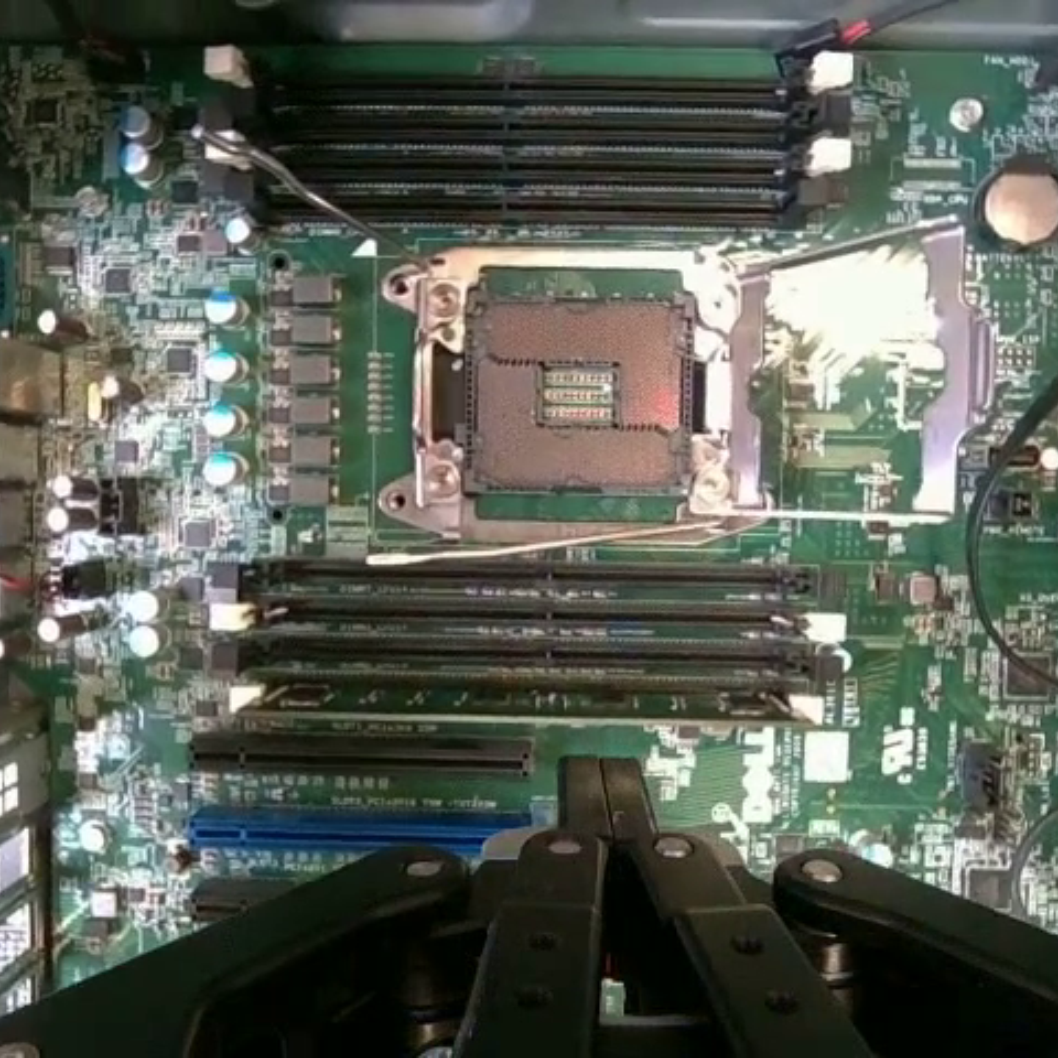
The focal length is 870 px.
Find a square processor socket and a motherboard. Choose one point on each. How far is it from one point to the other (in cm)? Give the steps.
Square processor socket: at (576, 380), depth: about 22.5 cm
Motherboard: at (596, 461), depth: about 22.6 cm
Offset in the image plane: about 2.2 cm
Depth offset = 22.6 - 22.5 = 0.1 cm
Distance = sqrt(offset in the image plane^2 + depth offset^2) = sqrt(2.2^2 + 0.1^2) = 2.2 cm
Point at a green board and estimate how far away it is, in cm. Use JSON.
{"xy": [867, 781], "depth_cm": 23.0}
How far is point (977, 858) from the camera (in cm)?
23.0
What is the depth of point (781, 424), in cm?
22.5
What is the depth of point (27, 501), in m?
0.23
